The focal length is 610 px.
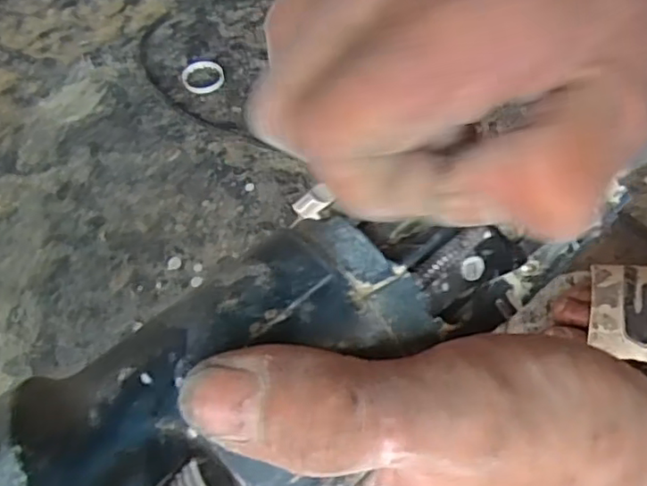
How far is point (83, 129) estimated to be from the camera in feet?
2.006

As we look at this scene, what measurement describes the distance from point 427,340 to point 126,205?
1.538 feet

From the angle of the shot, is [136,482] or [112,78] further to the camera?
[112,78]

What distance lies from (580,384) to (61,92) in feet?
2.105

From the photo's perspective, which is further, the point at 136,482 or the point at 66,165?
the point at 66,165

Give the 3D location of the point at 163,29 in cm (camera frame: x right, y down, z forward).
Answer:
(-17.9, -23.9, 69.4)

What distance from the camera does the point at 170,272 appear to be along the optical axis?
1.704 feet

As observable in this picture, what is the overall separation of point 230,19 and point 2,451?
2.163 ft

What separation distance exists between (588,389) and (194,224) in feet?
1.479

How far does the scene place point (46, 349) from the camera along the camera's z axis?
47.8 centimetres

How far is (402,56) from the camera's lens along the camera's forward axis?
0.360 ft

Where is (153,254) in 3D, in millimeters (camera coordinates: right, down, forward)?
(-145, 10, 528)

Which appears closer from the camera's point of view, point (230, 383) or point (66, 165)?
point (230, 383)

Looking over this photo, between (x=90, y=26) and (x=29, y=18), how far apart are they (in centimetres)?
7.6

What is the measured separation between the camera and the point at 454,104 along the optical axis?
4.37 inches

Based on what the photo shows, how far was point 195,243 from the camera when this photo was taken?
1.756 ft

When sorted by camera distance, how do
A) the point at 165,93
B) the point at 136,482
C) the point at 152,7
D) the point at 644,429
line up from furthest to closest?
the point at 152,7, the point at 165,93, the point at 644,429, the point at 136,482

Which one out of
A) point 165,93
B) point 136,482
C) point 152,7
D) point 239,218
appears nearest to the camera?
point 136,482

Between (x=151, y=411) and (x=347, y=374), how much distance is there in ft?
0.136

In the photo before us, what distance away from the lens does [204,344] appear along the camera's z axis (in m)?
0.130

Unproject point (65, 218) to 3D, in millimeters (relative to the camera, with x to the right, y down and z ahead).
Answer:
(-228, -22, 554)

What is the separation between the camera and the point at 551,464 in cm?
12.8

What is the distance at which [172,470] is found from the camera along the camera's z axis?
11.8cm
